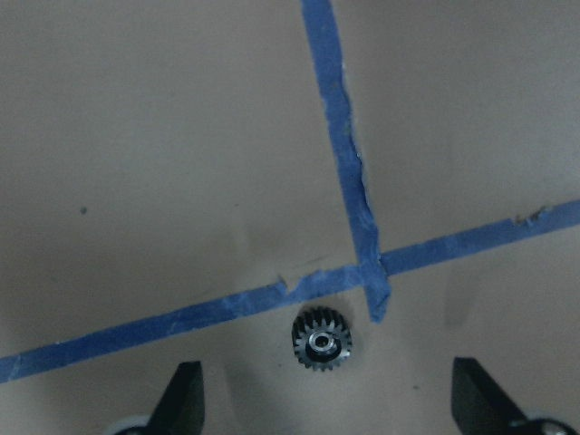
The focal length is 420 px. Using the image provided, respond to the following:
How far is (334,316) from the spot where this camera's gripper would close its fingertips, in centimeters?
2.1

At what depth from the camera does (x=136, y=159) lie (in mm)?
141

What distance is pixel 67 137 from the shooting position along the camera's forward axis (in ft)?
0.45

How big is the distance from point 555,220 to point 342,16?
10.9 centimetres

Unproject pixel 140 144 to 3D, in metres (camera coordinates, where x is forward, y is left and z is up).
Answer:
(0.140, 0.051, 0.025)

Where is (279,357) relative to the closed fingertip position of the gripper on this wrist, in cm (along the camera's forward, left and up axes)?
(0.6, 1.7, 0.3)

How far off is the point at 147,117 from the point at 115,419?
120 mm

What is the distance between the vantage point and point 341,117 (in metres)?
0.14

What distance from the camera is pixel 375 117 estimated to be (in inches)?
5.65

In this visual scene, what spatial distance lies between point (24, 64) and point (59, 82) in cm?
1.1

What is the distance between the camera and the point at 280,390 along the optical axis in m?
0.17

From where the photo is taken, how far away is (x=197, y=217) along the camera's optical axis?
14.8cm

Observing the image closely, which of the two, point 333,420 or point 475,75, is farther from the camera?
point 333,420

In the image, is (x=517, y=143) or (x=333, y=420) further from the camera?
(x=333, y=420)

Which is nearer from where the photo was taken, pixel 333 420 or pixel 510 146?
pixel 510 146

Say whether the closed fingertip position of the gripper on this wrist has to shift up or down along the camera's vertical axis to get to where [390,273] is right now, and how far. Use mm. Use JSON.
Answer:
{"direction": "up", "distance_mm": 37}

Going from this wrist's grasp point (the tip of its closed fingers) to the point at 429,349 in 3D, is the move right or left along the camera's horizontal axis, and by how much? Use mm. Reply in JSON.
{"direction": "right", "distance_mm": 43}

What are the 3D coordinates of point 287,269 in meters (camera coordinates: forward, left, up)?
(0.156, 0.002, -0.019)

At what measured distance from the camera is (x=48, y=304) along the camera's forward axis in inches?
6.02

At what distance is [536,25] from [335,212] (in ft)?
0.30

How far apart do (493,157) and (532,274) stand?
0.05 m

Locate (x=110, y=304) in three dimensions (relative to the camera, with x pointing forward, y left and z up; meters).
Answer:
(0.155, 0.067, -0.031)

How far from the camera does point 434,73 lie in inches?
5.56

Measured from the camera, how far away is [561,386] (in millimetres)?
180

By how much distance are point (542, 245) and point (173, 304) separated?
14.2 cm
